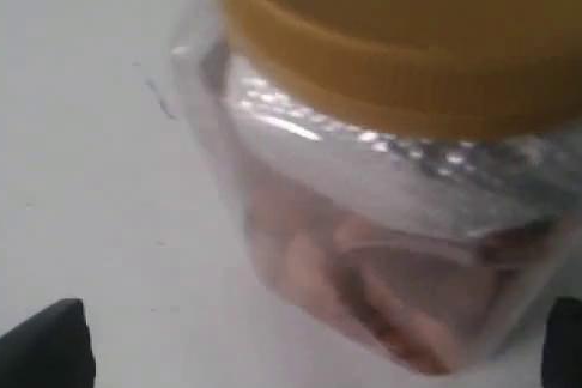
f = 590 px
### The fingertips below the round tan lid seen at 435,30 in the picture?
yes

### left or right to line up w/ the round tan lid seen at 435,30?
right

